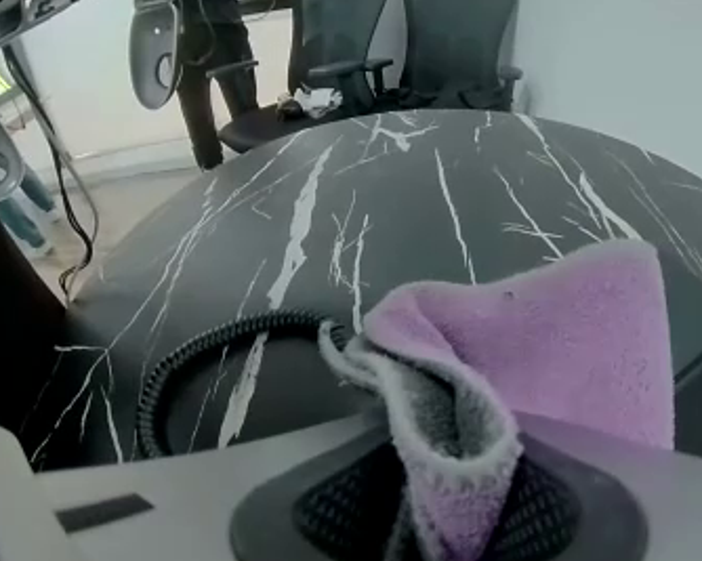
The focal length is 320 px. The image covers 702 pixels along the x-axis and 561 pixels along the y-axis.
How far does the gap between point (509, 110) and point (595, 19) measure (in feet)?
1.960

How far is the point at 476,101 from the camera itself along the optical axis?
42.46 inches

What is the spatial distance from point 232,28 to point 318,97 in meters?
0.726

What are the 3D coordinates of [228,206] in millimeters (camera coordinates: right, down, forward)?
(-134, -76, 342)

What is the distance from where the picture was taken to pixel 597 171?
297 mm

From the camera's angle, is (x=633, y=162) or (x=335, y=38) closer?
(x=633, y=162)

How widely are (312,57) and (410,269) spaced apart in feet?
4.700

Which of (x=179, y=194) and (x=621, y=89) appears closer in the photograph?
(x=179, y=194)

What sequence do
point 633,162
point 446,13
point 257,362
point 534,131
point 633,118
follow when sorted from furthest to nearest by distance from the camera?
point 446,13 → point 633,118 → point 534,131 → point 633,162 → point 257,362

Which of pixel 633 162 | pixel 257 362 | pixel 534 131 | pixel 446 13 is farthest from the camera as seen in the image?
pixel 446 13

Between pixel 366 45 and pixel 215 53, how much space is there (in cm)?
82.5

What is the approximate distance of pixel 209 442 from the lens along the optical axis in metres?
0.183

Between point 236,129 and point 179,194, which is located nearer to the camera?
point 179,194

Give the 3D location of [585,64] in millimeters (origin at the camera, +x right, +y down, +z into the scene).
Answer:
(635, -630, 617)

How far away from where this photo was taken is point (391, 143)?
0.395 meters

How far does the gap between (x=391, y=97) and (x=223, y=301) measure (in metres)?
1.272

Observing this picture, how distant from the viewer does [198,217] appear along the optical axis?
337 millimetres

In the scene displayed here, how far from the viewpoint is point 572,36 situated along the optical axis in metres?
0.643

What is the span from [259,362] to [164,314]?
10.2 cm

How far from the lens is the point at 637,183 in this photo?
0.270m

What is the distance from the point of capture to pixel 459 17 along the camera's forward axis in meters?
1.058

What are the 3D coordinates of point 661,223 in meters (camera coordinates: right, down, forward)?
(0.314, -0.055, 0.222)

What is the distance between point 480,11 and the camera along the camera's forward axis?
3.314 feet
